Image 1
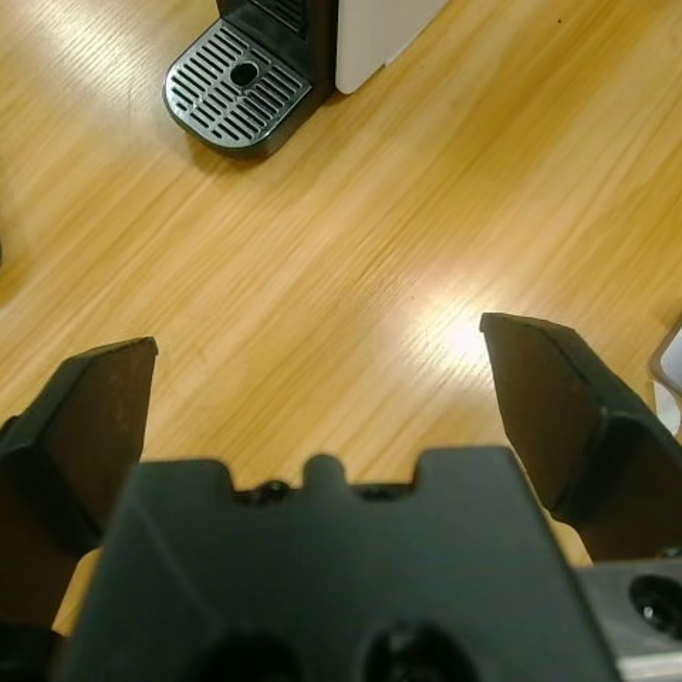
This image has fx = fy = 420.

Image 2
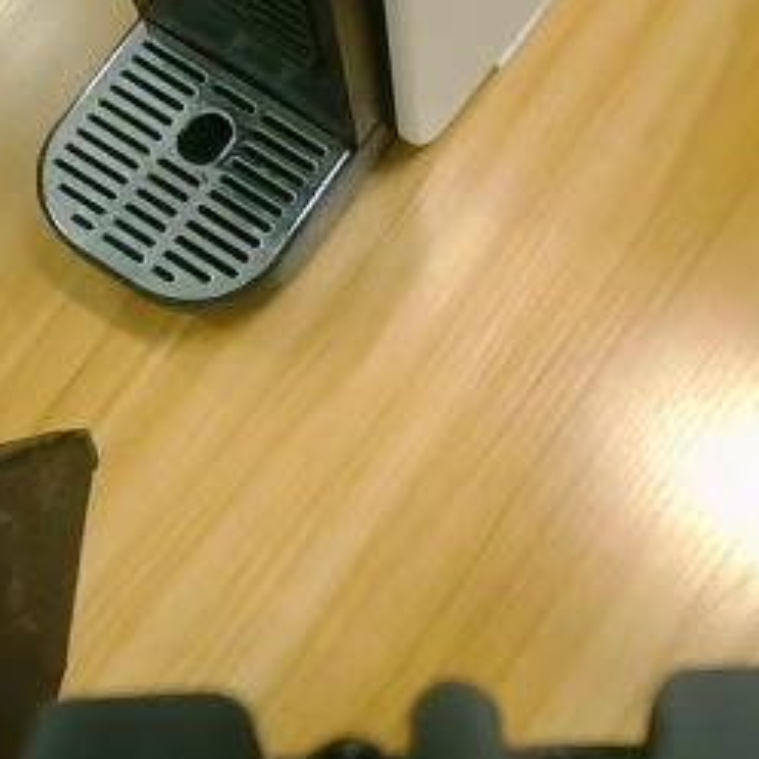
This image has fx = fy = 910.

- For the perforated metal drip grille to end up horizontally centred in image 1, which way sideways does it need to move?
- right
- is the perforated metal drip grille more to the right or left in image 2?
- left
